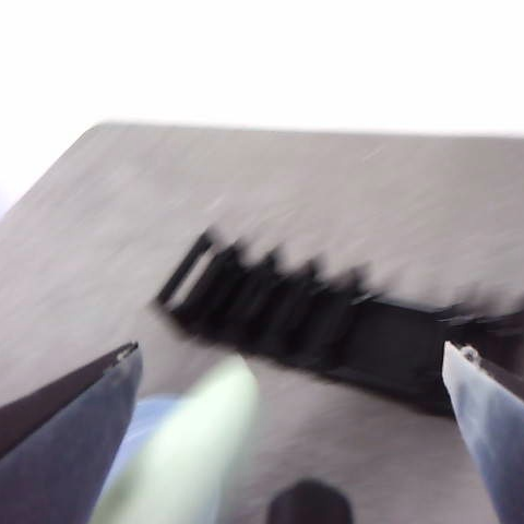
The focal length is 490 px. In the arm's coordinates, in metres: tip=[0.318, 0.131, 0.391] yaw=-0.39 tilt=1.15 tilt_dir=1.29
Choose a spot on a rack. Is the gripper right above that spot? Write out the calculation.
Rack: pixel (338, 322)
Spot straight below the gripper: below the picture
Error right in the picture ≈ -0.035 m
Error up in the picture ≈ 0.251 m
Picture right, in the arm's axes = (cos(yaw), sin(yaw)) = (cos(-0.39), sin(-0.39)) = (0.925, -0.380)
Picture up, in the arm's axes = (-sin(yaw), cos(yaw)) = (0.380, 0.925)
Move = error right × picture right + error up × picture up = -0.035 × (0.925, -0.380) + 0.251 × (0.380, 0.925) = (0.063, 0.245) m
Goal = tip + move = (0.318, 0.131) + (0.063, 0.245) = (0.381, 0.376) m
Length of the move = √(0.063² + 0.245²) = 0.253 m
Lined up (within 0.02 m)? 0.253 ≥ 0.02, so no
